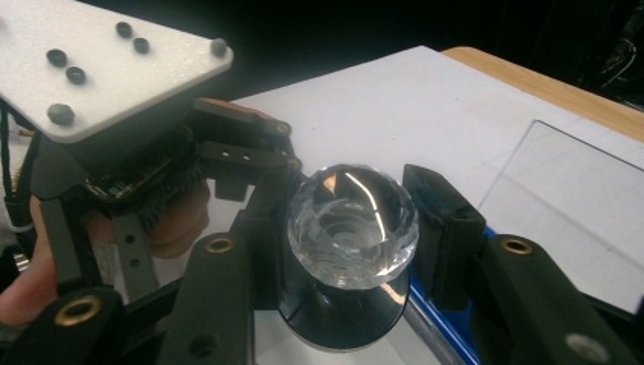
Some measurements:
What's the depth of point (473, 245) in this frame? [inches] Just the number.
3.0

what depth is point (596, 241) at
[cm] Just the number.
25.0

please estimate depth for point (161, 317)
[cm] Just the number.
6.6

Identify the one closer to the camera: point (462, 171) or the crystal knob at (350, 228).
crystal knob at (350, 228)

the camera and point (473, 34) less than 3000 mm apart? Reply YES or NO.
YES

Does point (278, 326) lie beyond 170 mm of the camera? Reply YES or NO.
YES

